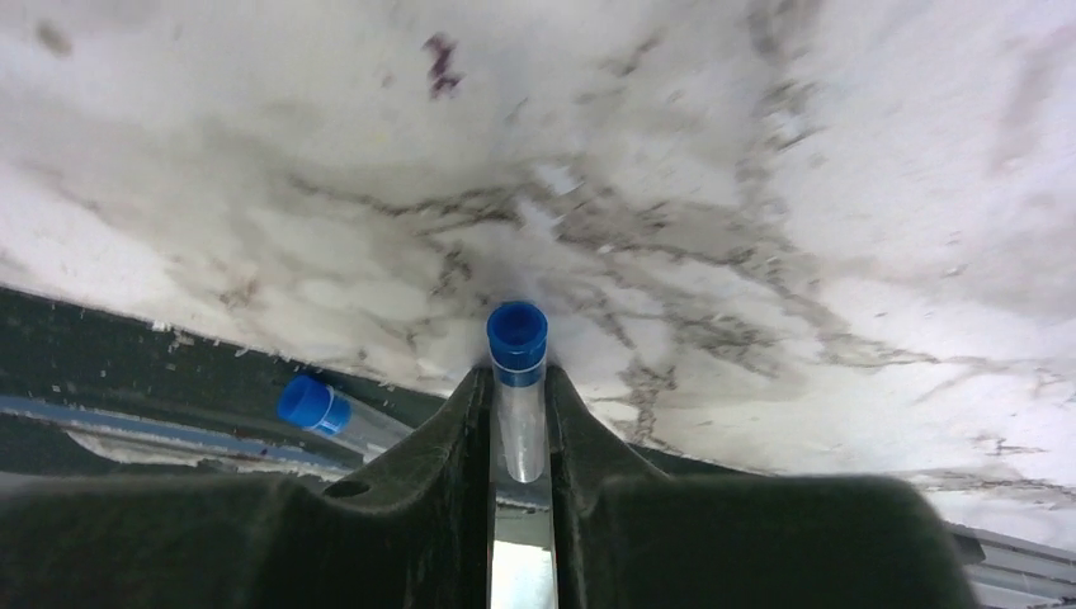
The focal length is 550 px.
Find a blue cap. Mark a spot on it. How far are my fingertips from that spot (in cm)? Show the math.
Where the fingertips would meet: pixel (521, 377), depth ≈ 14.9 cm
Blue cap: pixel (311, 406), depth ≈ 14.7 cm
Forward = object depth - fingertip depth = 14.7 - 14.9 = -0.2 cm
Right of the fingertips ≈ -5.6 cm
Down from the fingertips ≈ 0.8 cm
Straight-line distance = sqrt(forward^2 + right^2 + down^2) = sqrt((-0.2)^2 + (-5.6)^2 + 0.8^2) = 5.7 cm
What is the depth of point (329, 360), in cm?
14.3
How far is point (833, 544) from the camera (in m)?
0.031
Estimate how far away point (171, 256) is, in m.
0.111
